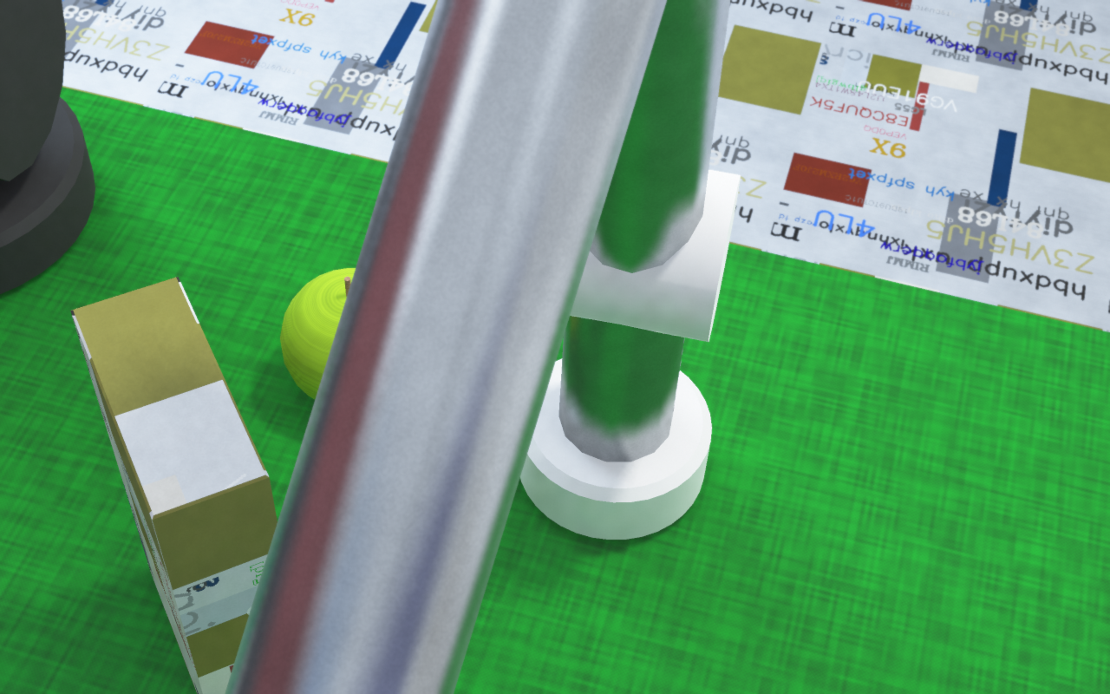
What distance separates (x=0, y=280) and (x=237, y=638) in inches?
10.52

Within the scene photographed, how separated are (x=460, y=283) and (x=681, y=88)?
158 mm

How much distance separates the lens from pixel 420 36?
5.979 ft

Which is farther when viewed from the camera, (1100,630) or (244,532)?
(1100,630)

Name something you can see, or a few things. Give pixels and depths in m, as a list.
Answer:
- box (182, 468): 0.470 m

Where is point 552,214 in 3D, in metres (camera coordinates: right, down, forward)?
(0.000, -0.027, 0.317)

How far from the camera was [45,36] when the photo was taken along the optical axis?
699mm

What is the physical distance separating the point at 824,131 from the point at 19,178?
3.828 ft

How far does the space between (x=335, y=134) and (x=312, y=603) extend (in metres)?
1.44

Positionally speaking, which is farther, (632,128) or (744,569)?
(744,569)

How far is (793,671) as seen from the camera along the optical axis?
61.4 centimetres

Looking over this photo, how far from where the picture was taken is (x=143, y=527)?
1.783ft

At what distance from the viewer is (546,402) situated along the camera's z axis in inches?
25.57

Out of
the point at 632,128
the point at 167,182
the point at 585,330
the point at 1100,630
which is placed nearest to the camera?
the point at 632,128

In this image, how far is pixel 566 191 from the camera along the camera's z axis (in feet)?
1.04

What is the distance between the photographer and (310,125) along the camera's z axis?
1720 millimetres

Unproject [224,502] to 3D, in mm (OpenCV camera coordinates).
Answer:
(-98, 46, 469)

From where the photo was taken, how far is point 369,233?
0.33 metres
